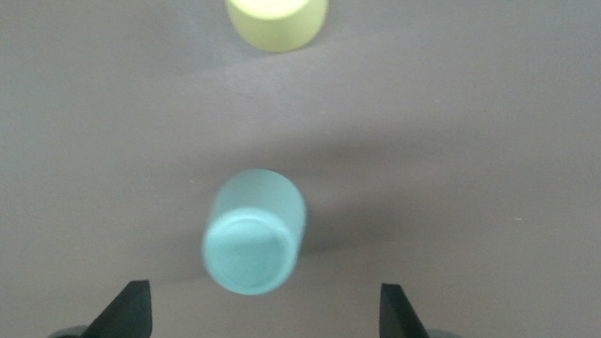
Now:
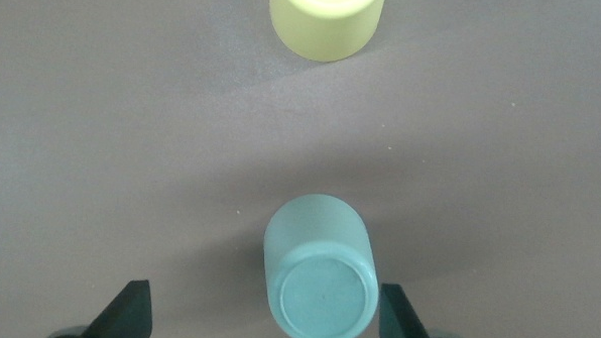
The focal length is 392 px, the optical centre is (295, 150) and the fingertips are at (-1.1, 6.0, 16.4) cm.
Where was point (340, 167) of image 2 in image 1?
[285, 148]
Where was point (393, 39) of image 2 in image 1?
[336, 36]
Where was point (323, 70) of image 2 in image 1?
[273, 59]
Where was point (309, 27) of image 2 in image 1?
[253, 25]
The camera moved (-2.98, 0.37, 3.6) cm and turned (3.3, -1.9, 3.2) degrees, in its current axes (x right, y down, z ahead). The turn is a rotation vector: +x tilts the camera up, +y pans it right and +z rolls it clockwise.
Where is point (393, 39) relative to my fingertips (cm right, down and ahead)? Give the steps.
Same point in image 1: (336, 36)
Lens distortion: small
With the camera's turn undone = (336, 36) rotated by (-3.3, 1.9, -3.2) degrees = (343, 57)
Parallax in x = 343 − 393 = -50 px
Pixels from centre = 343 − 295 = 48 px
Depth = (focal length × move right − pixels from centre × move ahead) ÷ parallax = (392 × (-2.98) − 48 × 3.6) ÷ (-50) = (-1168.16 − 172.8) ÷ (-50) = -1340.96 ÷ (-50) = 26.8 cm
Right of the camera = (x − centre x) × depth ÷ focal length = (393 − 295) × 26.8 ÷ 392 = 6.7 cm
Down from the camera = (y − centre y) × depth ÷ focal length = (39 − 150) × 26.8 ÷ 392 = -7.6 cm
From the fingertips = (right, down, depth) − fingertips = (6.7, -7.6, 26.8) − (-1.1, 6.0, 16.4) = (7.8, -13.6, 10.4) cm
Would closing now pinch that exact spot? no
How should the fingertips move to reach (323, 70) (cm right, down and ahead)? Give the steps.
Same point in image 1: (273, 59)
Lens distortion: small
With the camera's turn undone = (273, 59) rotated by (-3.3, 1.9, -3.2) degrees = (282, 84)
Parallax in x = 282 − 323 = -41 px
Pixels from centre = 282 − 295 = -13 px
Depth = (focal length × move right − pixels from centre × move ahead) ÷ parallax = (392 × (-2.98) − (-13) × 3.6) ÷ (-41) = (-1168.16 − (-46.8)) ÷ (-41) = -1121.36 ÷ (-41) = 27.4 cm
Right of the camera = (x − centre x) × depth ÷ focal length = (323 − 295) × 27.4 ÷ 392 = 2.0 cm
Down from the camera = (y − centre y) × depth ÷ focal length = (70 − 150) × 27.4 ÷ 392 = -5.6 cm
From the fingertips = (right, down, depth) − fingertips = (2.0, -5.6, 27.4) − (-1.1, 6.0, 16.4) = (3.1, -11.6, 11.0) cm
Would closing now pinch that exact spot? no
